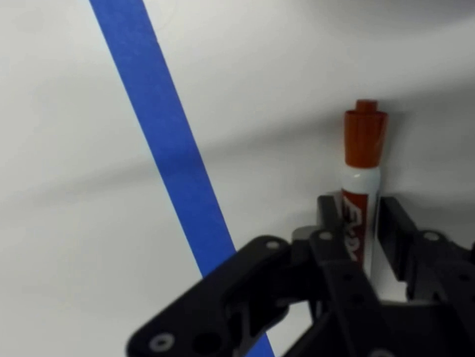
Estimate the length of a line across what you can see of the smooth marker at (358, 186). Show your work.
Real span ≈ 1.6 cm
Edge pixels: (342, 185), (379, 189)
Span in pixels = √((379 - 342)² + (189 - 185)²) = 37 px
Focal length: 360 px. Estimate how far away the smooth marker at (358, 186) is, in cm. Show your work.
Distance = focal length · real span / span in pixels = 360 · 1.6 / 37 = 15.6 cm
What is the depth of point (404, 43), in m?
0.15
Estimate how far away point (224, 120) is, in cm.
16.8
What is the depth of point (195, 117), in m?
0.17
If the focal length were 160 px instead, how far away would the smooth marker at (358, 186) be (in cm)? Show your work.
Distance = focal length · real span / span in pixels = 160 · 1.6 / 37 = 6.9 cm
